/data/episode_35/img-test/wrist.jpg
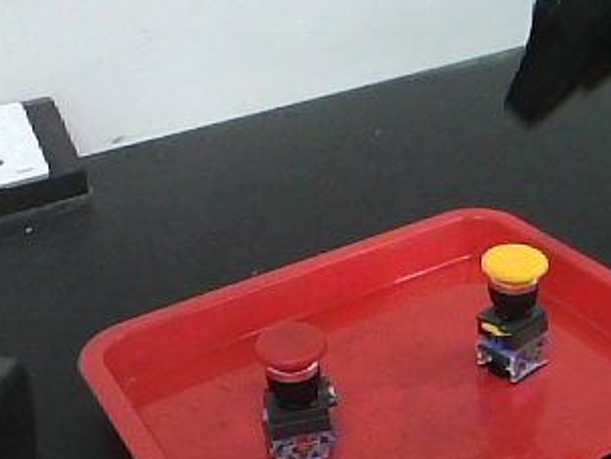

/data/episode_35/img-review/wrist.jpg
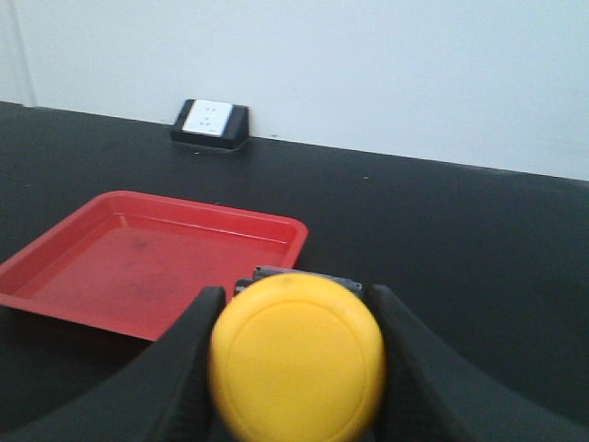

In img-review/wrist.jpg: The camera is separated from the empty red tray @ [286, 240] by 65.4 cm.
